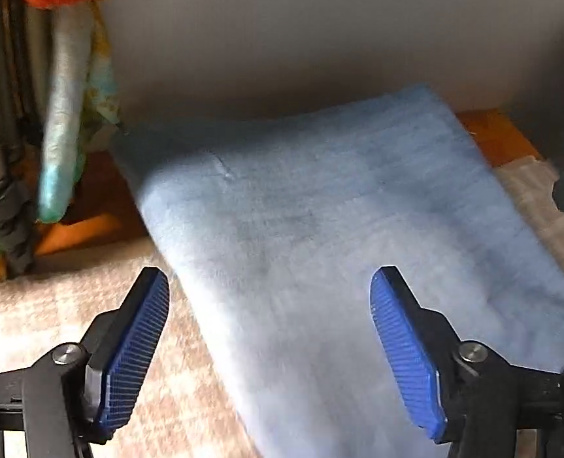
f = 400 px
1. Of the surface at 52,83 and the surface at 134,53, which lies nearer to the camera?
surface at 52,83
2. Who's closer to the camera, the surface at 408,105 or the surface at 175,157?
surface at 175,157
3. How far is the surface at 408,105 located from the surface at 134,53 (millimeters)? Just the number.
204
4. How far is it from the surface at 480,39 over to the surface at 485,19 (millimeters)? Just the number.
23
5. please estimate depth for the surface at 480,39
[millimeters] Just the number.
324
